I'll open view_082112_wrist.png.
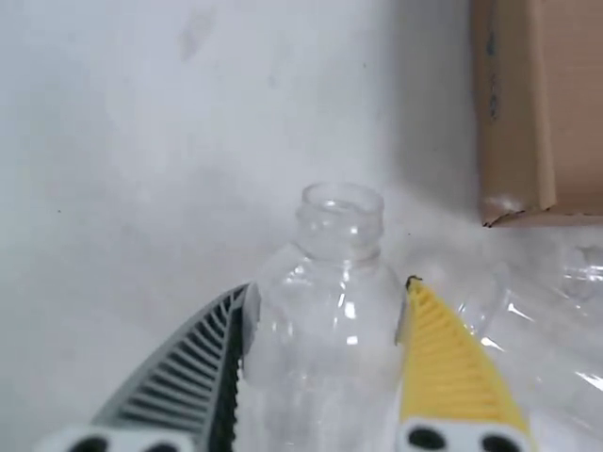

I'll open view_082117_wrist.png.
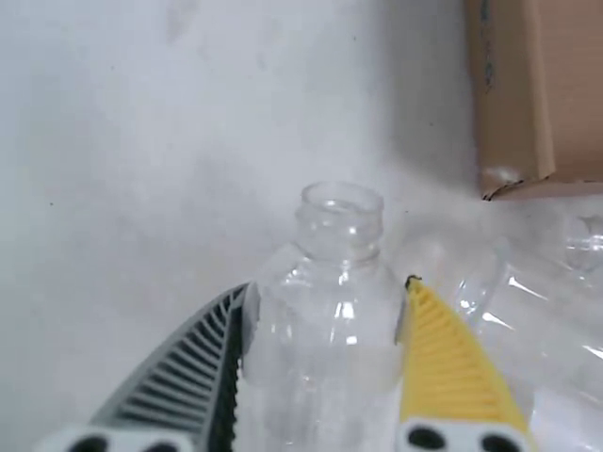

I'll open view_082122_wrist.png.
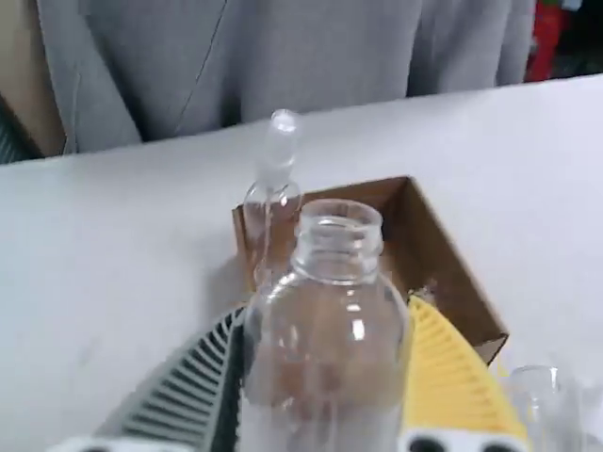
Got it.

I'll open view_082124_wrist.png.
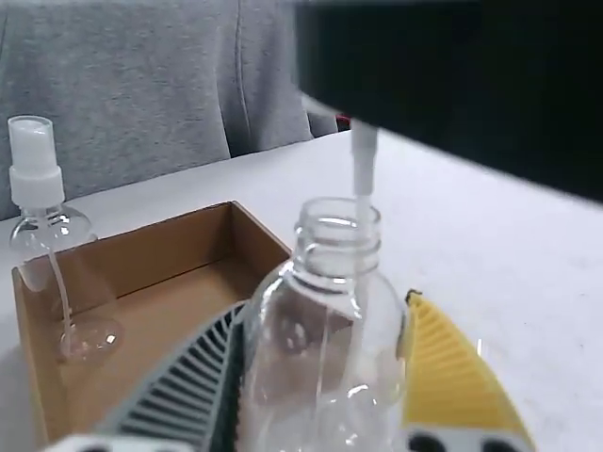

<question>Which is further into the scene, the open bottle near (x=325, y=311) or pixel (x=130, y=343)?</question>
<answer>pixel (x=130, y=343)</answer>
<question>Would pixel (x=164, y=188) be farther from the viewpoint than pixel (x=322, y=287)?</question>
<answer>yes</answer>
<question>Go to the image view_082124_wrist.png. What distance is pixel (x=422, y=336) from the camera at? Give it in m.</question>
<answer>0.106 metres</answer>
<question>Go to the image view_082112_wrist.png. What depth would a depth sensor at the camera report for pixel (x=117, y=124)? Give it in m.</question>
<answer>0.199 metres</answer>
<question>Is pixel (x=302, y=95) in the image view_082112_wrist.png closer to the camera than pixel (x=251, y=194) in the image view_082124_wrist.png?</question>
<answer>yes</answer>
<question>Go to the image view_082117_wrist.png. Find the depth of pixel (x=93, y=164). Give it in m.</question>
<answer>0.192 metres</answer>
